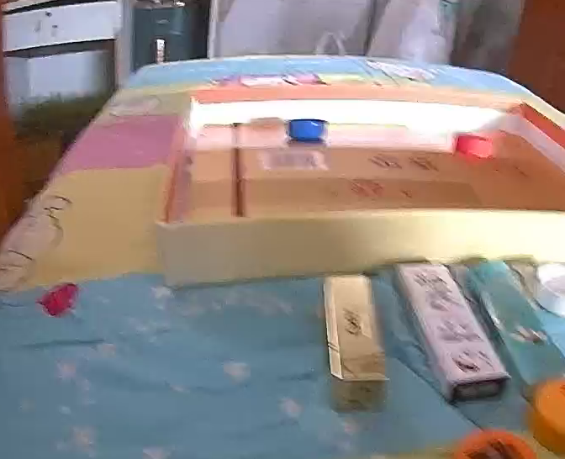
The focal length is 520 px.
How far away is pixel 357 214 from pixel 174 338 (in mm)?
97

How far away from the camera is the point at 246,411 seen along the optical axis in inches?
6.92

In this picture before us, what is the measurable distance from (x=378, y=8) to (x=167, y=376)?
213.3 cm

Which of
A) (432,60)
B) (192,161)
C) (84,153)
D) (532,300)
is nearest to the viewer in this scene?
(532,300)

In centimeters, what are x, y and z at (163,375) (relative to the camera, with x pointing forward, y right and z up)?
(19.1, -4.8, -5.3)

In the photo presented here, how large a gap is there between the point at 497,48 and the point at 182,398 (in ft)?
5.637

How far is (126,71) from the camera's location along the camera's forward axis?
1.752 m

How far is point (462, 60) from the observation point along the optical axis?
1701mm

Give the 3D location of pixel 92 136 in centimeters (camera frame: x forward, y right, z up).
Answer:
(42.7, -16.9, 8.6)

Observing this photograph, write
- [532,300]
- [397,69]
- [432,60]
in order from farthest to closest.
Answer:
[432,60] → [397,69] → [532,300]

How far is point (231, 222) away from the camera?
227 mm

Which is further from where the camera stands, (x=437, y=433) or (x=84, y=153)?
(x=84, y=153)

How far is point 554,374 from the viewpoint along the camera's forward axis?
6.90 inches

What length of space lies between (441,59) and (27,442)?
1.583m

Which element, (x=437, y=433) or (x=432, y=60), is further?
(x=432, y=60)

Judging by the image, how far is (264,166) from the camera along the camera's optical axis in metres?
0.332

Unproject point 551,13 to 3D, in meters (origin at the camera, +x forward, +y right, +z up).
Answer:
(0.963, 0.535, 0.512)

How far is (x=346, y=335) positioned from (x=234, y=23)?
2.064 meters

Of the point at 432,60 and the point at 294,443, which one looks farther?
the point at 432,60

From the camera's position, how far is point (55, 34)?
5.147 ft

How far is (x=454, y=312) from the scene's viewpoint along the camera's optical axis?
0.209m

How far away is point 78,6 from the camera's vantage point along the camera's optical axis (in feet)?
4.992

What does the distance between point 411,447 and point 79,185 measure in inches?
10.87
